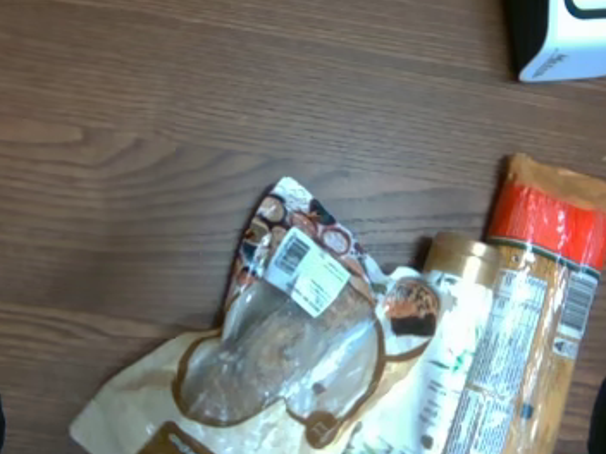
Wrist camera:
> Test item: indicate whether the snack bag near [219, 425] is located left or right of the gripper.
left
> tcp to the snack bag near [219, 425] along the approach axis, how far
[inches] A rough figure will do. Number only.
7
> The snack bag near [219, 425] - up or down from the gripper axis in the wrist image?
down
